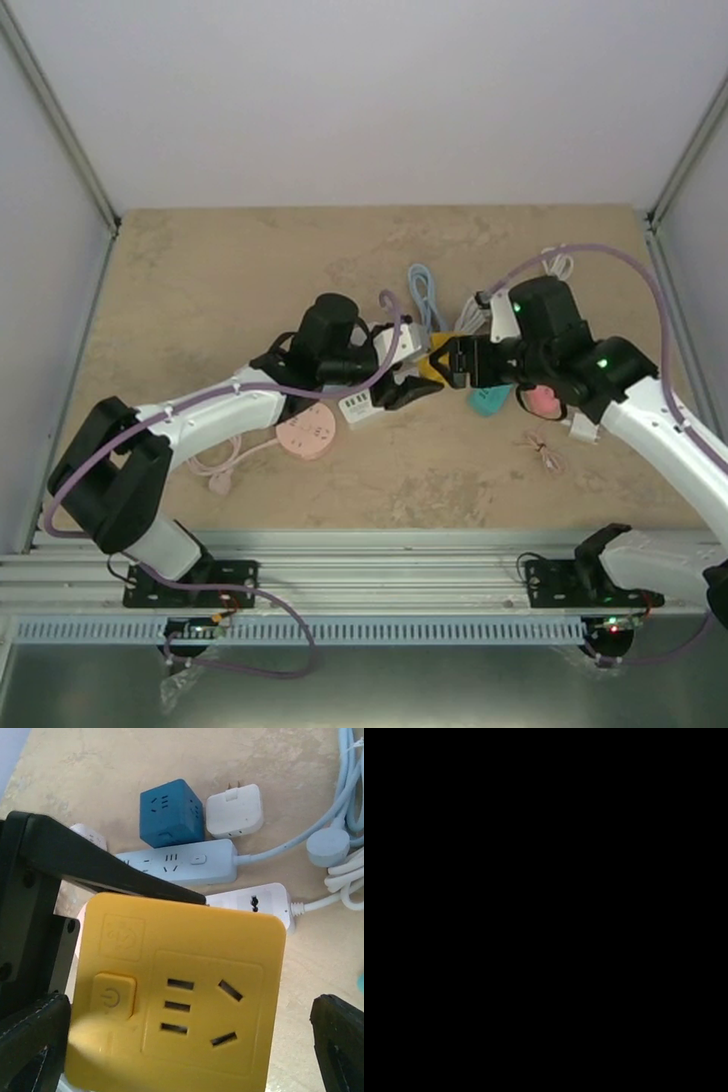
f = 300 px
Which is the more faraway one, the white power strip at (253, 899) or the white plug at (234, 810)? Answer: The white plug
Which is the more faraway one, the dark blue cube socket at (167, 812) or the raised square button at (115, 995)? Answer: The dark blue cube socket
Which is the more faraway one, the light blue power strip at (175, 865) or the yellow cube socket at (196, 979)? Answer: The light blue power strip
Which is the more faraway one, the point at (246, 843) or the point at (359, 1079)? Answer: The point at (246, 843)
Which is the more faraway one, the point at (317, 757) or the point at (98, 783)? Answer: The point at (98, 783)
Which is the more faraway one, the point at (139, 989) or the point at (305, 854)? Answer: The point at (305, 854)
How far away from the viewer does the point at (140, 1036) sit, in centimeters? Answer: 8.5 centimeters
